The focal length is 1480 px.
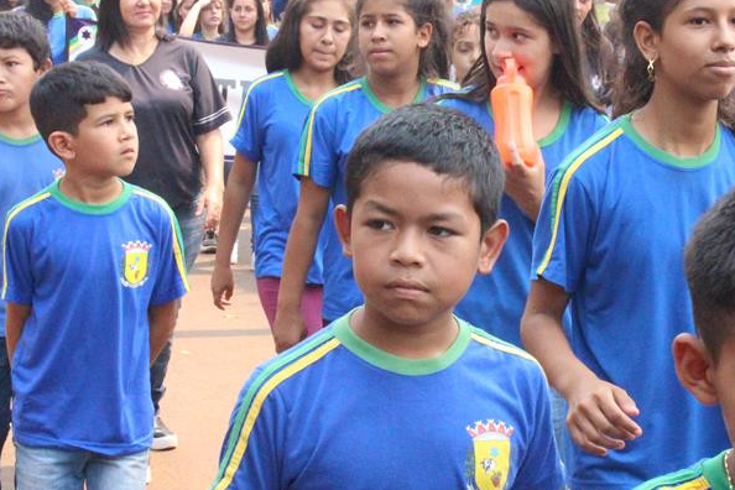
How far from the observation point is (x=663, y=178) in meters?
3.38

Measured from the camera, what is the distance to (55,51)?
28.1 ft

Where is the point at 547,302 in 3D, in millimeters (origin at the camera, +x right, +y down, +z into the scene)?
(420, 134, 3426)

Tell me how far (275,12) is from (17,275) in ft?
47.9

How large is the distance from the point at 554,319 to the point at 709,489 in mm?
1609

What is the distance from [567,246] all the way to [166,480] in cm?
363

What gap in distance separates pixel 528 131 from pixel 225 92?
28.7 ft

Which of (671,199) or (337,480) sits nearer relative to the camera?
(337,480)

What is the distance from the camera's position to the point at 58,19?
344 inches

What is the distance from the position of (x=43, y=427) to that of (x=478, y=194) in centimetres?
201

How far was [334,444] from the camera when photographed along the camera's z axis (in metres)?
2.53

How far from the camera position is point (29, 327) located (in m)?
4.47

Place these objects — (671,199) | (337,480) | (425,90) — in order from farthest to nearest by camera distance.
(425,90)
(671,199)
(337,480)

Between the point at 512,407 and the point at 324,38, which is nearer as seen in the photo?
the point at 512,407

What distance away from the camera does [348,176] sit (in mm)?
2836

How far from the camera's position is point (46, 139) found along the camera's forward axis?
4.62 m

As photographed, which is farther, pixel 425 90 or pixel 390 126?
pixel 425 90

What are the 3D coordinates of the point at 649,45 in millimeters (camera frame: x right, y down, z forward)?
(685, -487, 3569)

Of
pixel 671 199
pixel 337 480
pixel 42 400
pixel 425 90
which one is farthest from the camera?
pixel 425 90

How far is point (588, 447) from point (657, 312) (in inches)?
22.9

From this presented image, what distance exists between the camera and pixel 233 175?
20.4 ft

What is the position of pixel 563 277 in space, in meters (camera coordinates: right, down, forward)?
(0.45, 0.07, 3.37)

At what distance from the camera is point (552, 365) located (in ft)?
10.5
